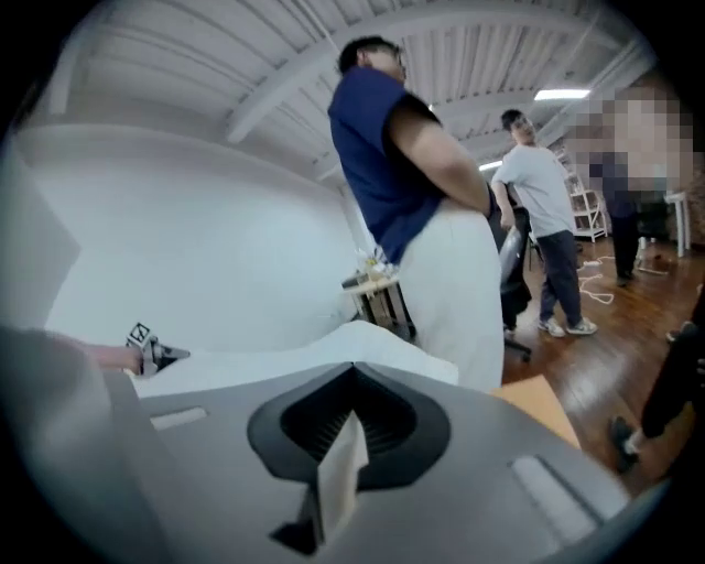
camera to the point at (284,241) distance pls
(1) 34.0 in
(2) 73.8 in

(2) 73.8 in

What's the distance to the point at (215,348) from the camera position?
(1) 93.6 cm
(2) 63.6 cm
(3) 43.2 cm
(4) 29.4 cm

(1) 93.6 cm

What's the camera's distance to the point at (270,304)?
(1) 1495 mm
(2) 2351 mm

(1) 1495 mm

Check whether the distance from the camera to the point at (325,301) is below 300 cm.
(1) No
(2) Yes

(2) Yes

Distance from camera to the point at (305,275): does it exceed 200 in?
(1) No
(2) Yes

(1) No

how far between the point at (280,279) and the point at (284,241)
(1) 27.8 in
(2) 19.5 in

(2) 19.5 in

